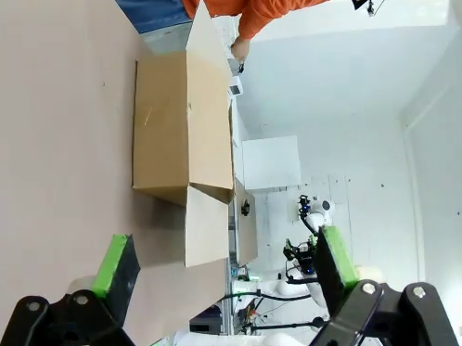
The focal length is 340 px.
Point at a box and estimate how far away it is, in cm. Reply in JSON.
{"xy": [181, 125], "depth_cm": 55.4}
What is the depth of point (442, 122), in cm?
227.9
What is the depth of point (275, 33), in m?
2.167
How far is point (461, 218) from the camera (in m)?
1.990
